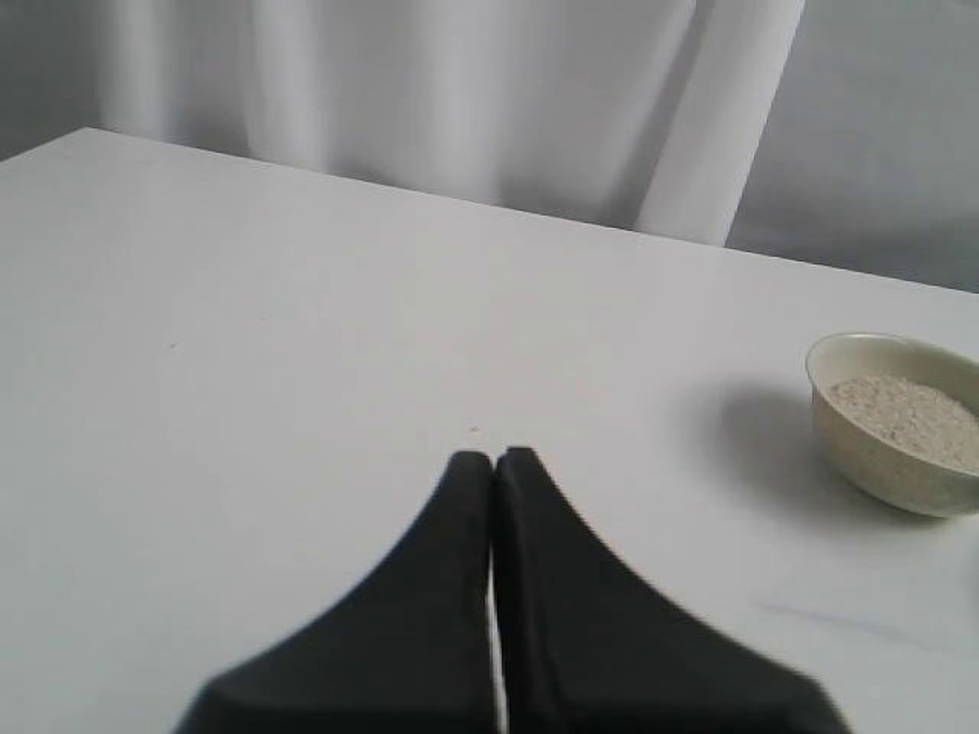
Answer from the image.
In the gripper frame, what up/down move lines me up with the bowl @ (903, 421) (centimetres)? down: 11.9 cm
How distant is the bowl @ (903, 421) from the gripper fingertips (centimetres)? about 37.3 cm
